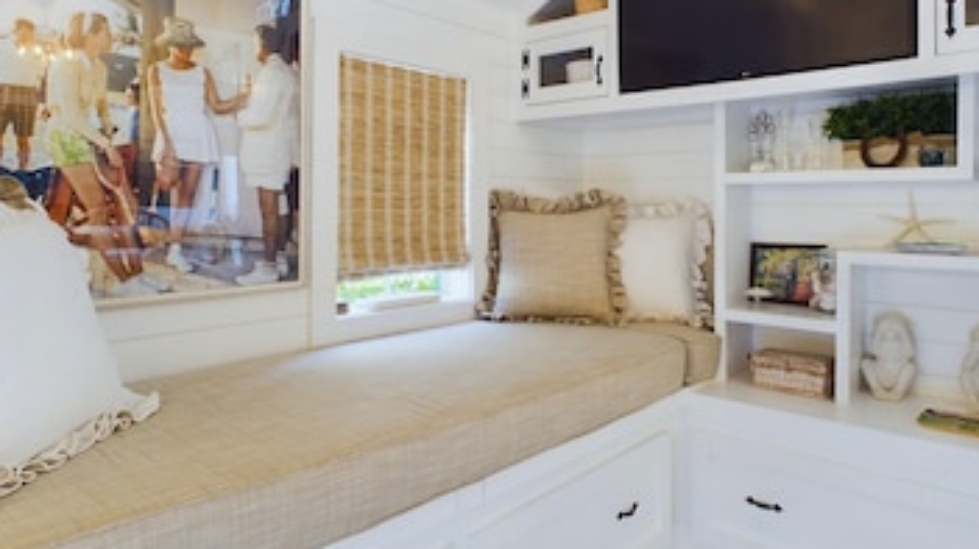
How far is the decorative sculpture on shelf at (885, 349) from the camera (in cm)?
218.9
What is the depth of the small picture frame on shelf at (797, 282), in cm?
247.5
